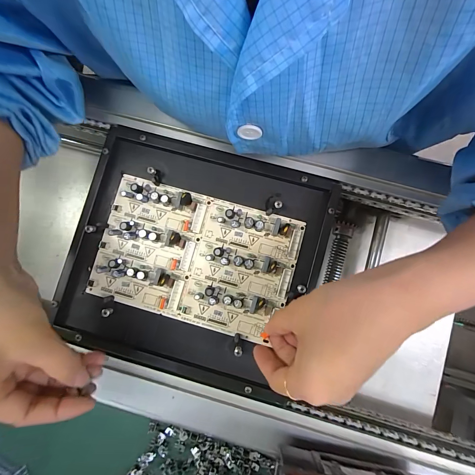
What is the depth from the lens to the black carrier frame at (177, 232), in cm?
30.0
